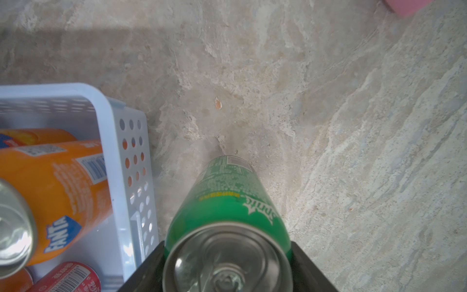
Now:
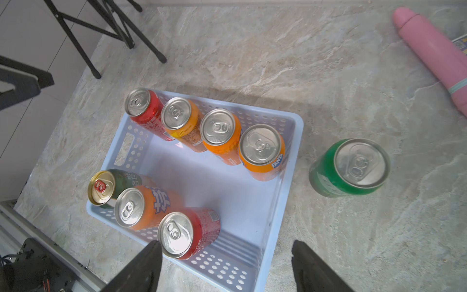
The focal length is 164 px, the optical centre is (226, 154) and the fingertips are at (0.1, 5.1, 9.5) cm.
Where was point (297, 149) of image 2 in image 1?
[118, 173]
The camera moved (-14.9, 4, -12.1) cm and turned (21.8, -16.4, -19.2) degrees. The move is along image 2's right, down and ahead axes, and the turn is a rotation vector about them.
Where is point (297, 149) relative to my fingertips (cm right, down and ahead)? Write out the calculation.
In image 1: (118, 173)
Lens distortion: small
With the camera's turn undone = (118, 173) rotated by (-21.8, 16.4, 19.2) degrees = (160, 205)
Parallax in x = 160 - 297 = -137 px
Pixels from centre = 160 - 226 = -66 px
Depth = (focal length * move right - pixels from centre * move ahead) / parallax = (164 * (-14.9) - (-66) * (-12.1)) / (-137) = (-2443.6 - 798.6) / (-137) = -3242.2 / (-137) = 23.7 cm
Right of the camera = (x - centre x) * depth / focal length = (297 - 226) * 23.7 / 164 = 10.3 cm
Down from the camera = (y - centre y) * depth / focal length = (149 - 154) * 23.7 / 164 = -0.7 cm
Offset = (right, down, depth) - fingertips = (10.3, -0.7, 23.7) - (0.1, 5.1, 9.5) = (10.2, -5.8, 14.2) cm
Between the fingers? no
